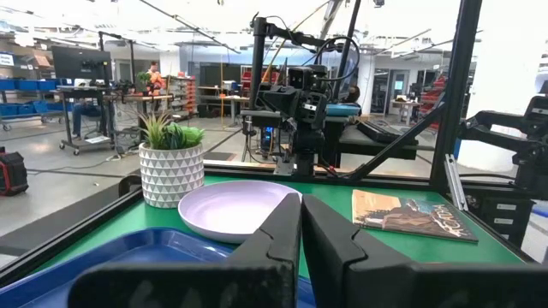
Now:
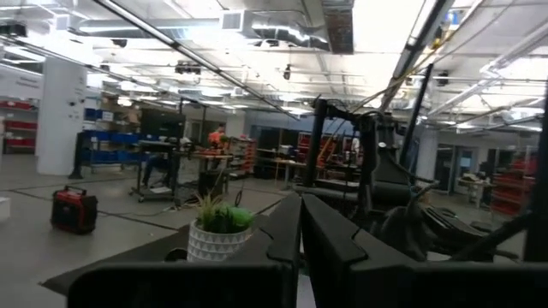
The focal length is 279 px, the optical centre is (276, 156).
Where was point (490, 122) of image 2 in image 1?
[419, 44]
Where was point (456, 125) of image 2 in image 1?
[391, 49]
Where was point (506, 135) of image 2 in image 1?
[432, 56]
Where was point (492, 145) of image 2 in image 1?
[421, 67]
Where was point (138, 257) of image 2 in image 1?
[87, 208]
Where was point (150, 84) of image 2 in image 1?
[54, 16]
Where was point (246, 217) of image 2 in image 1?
[196, 133]
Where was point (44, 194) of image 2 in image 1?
out of view
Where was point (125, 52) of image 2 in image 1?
out of view
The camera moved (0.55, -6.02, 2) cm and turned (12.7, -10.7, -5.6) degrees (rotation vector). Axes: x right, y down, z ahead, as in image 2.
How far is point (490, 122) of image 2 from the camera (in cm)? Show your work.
Same point in image 1: (419, 44)
Lens distortion: small
Corrected for the turn = (419, 44) rotated by (-12.7, 10.7, 5.6) degrees = (489, 119)
Parallax in y = 119 - 122 = -3 px, too small to triangulate
Estimated depth ≈ 488.5 cm
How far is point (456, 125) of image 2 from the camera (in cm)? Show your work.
Same point in image 1: (391, 49)
Lens distortion: small
Corrected for the turn = (391, 49) rotated by (-12.7, 10.7, 5.6) degrees = (457, 123)
Parallax in y = 123 - 125 = -2 px, too small to triangulate
Estimated depth ≈ 503.1 cm
